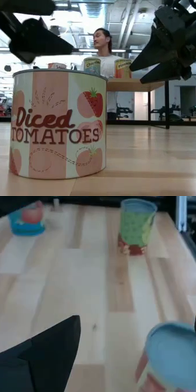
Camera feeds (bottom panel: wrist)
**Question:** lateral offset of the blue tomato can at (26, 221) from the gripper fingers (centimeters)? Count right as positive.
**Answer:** -18.9

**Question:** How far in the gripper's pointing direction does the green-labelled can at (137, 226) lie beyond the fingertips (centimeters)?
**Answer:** 25.0

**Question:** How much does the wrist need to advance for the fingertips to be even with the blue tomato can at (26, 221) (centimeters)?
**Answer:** 27.9

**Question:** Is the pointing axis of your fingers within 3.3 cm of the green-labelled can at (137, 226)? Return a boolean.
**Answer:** False

